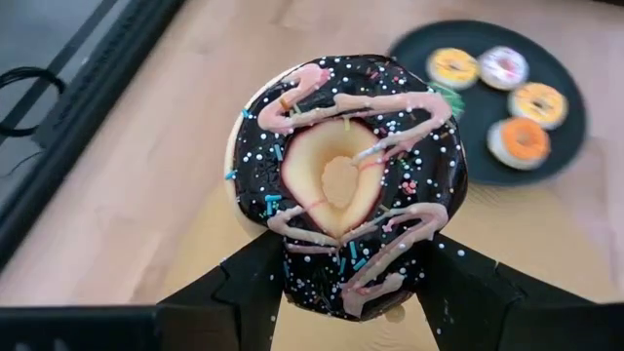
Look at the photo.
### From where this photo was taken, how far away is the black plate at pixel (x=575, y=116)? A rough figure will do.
30 cm.

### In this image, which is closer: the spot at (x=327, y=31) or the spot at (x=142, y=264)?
The spot at (x=142, y=264).

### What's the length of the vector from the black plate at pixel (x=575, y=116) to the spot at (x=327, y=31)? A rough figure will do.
26 cm.

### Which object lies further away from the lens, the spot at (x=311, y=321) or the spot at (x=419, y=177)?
The spot at (x=311, y=321).

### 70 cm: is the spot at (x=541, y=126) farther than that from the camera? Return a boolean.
False

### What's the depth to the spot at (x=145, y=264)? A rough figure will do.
26 cm.

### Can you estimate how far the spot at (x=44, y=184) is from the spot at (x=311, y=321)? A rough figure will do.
26 cm.

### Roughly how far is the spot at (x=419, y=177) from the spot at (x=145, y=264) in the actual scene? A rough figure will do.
25 cm.

